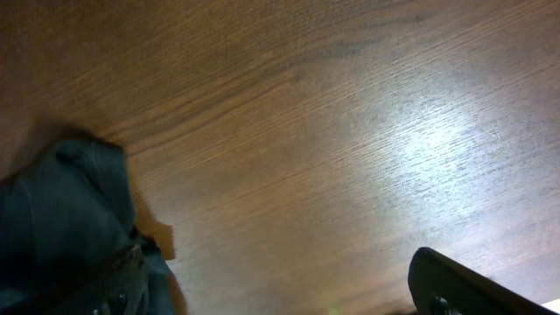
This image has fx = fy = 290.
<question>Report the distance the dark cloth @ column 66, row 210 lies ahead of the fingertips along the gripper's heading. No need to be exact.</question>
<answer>13 centimeters</answer>
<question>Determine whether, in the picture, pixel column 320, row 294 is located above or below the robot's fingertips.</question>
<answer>below</answer>
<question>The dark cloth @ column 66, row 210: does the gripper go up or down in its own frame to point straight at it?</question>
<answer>down</answer>
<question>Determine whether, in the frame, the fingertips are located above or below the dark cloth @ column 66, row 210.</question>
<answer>below</answer>
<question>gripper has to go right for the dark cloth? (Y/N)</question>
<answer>N</answer>
